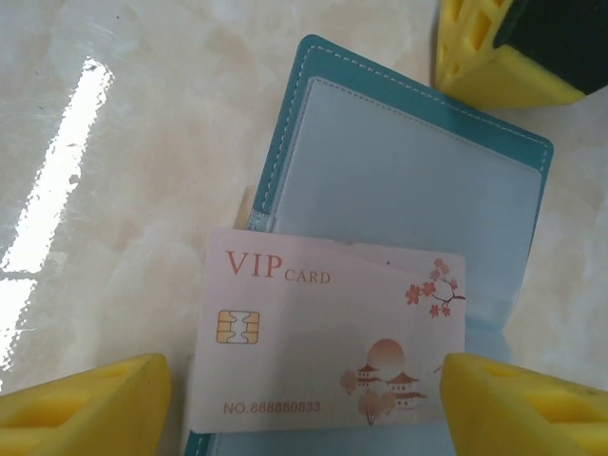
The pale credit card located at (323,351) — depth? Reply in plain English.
The pale credit card located at (323,351) appears at a camera distance of 0.108 metres.

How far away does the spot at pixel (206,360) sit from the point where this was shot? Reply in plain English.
The estimated depth of the spot at pixel (206,360) from the camera is 0.098 metres.

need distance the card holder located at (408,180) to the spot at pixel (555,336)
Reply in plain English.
The straight-line distance between the card holder located at (408,180) and the spot at pixel (555,336) is 0.094 metres.

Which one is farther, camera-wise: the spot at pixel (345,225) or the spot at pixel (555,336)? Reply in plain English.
For the spot at pixel (345,225) versus the spot at pixel (555,336), the deeper object is the spot at pixel (555,336).

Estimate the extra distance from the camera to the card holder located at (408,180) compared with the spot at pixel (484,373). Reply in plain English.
Behind the spot at pixel (484,373), at a greater camera distance, sits the card holder located at (408,180), by 0.049 metres.

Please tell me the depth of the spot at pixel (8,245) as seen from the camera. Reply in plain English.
The photo places the spot at pixel (8,245) at a depth of 0.097 metres.

